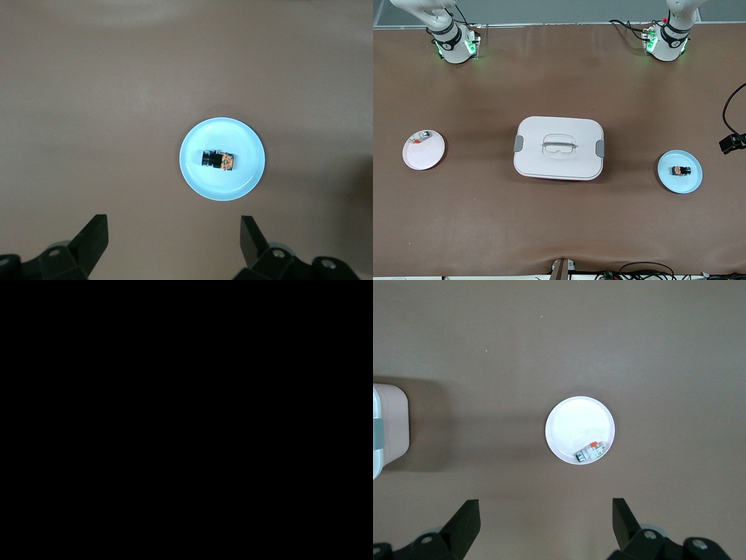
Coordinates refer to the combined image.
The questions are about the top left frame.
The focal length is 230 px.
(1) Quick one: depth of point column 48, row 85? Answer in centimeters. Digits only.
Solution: 57.4
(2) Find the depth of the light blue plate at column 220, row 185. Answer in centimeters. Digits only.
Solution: 51.6
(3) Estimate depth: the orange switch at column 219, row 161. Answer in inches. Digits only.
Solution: 18.9
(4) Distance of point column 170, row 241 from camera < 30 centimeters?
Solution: no
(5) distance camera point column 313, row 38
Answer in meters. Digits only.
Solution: 0.455
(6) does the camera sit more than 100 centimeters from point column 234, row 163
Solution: no
